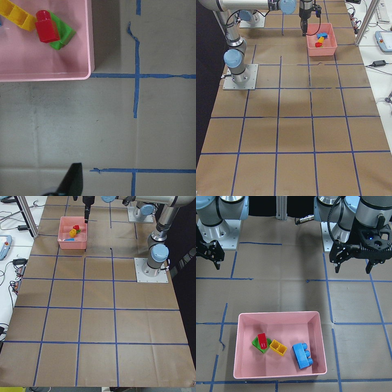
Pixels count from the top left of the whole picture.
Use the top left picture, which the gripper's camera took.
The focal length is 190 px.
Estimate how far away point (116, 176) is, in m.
0.488
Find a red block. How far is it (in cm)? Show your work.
Location: (45, 26)
Edge pixels: (41, 10), (50, 42)
Size in pixels = sqrt((50 - 41)^2 + (42 - 10)^2) = 33 px
Physical size ≈ 6.2 cm
Distance from the camera = focal length * physical size / size in pixels = 190 * 6.2 / 33 = 35.7 cm
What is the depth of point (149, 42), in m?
0.432
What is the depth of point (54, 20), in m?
0.393
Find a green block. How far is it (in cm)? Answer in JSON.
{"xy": [63, 33], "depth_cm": 39.8}
